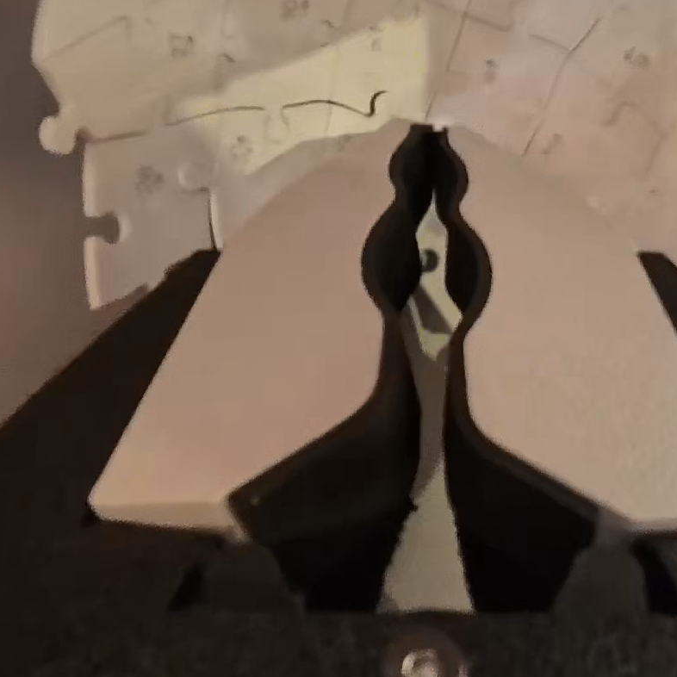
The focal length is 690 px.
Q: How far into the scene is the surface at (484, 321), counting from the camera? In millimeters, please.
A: about 83 millimeters
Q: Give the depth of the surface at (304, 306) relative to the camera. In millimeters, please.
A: about 88 millimeters
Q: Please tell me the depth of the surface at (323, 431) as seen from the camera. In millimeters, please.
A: about 74 millimeters
